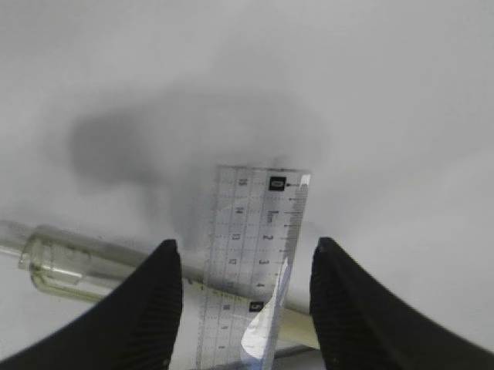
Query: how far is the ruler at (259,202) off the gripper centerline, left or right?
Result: 0.5 centimeters to the right.
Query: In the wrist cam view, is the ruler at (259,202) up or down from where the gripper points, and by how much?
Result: 1.3 centimeters up.
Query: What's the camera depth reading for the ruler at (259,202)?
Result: About 12.2 centimeters.
